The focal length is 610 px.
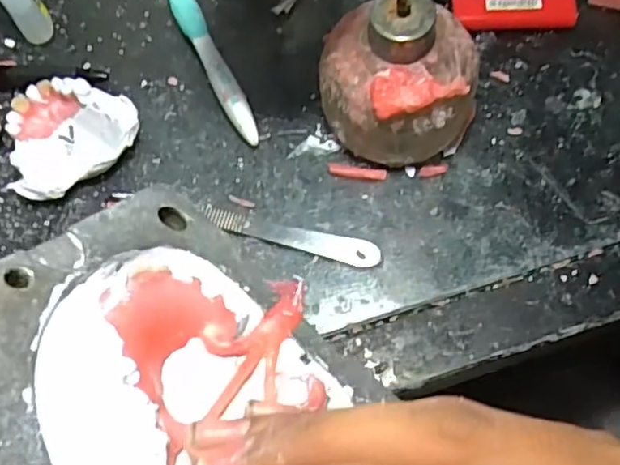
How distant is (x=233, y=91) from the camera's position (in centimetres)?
32.9

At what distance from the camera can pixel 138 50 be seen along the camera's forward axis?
360mm

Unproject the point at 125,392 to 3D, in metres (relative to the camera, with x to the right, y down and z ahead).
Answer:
(-0.047, 0.041, 0.157)

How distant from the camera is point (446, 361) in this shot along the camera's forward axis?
0.278 m

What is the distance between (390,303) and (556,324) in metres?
0.078

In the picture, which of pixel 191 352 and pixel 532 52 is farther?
pixel 532 52

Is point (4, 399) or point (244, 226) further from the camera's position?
point (244, 226)

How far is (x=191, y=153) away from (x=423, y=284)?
140mm

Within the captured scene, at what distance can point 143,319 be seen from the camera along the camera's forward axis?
0.573ft

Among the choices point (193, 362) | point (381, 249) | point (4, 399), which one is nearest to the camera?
point (4, 399)

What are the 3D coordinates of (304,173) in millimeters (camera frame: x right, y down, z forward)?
(-3, -30, 321)

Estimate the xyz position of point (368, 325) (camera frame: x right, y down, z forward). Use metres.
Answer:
(0.028, 0.044, 0.290)

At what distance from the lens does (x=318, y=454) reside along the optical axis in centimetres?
12.6

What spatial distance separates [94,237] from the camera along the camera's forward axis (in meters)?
0.186

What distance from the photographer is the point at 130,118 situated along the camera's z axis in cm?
31.9

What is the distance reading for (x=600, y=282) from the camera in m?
0.288

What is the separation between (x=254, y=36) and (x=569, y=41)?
0.176 m

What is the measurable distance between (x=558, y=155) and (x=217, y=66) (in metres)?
0.185

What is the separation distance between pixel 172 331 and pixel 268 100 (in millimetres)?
189

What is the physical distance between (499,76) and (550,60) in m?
0.031

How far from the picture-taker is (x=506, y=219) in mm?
302

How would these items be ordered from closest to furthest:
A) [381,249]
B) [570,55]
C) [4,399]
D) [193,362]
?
[4,399]
[193,362]
[381,249]
[570,55]
